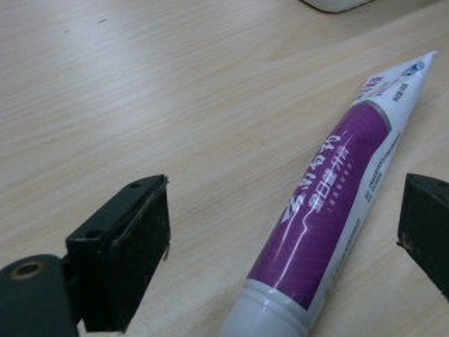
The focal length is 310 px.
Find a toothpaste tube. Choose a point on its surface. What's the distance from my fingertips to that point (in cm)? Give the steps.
Where the fingertips would meet: pixel (287, 188), depth ≈ 11.4 cm
Toothpaste tube: pixel (336, 190), depth ≈ 12.6 cm
Forward = object depth - fingertip depth = 12.6 - 11.4 = 1.2 cm
Right of the fingertips ≈ 2.1 cm
Down from the fingertips ≈ 0.1 cm
Straight-line distance = √(forward² + right² + down²) = √(1.2² + 2.1² + 0.1²) = 2.4 cm
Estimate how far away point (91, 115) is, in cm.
20.4
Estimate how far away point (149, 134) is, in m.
0.190
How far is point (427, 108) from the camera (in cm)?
19.7
